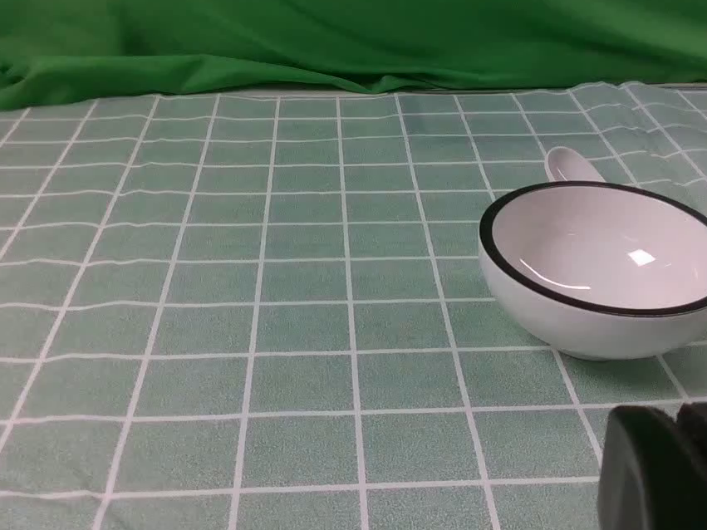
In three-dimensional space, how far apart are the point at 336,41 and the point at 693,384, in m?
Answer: 0.401
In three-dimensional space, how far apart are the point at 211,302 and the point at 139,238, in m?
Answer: 0.079
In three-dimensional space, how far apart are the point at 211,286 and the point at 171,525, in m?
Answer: 0.148
